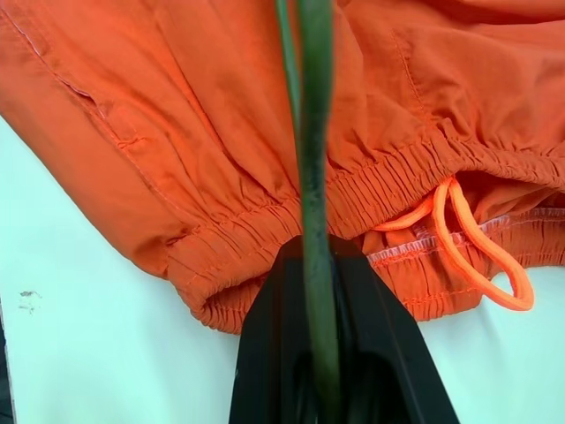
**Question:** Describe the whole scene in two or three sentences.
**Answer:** A bright orange garment with a gathered elastic waistband and a looped cord lies on a pale, whitish-green surface. A dark gripper reaches in from the bottom of the view, and a long, blurry green strip runs down the middle in front of the garment.

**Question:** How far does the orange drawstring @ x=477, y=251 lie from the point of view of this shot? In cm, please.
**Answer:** 10.4

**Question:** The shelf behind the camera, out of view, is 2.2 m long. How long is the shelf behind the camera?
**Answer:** 2.2 m

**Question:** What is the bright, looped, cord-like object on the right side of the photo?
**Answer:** It is a drawstring.

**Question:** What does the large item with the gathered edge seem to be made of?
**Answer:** It seems to be made of thin woven fabric.

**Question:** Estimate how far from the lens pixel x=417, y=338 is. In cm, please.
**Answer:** 6.3

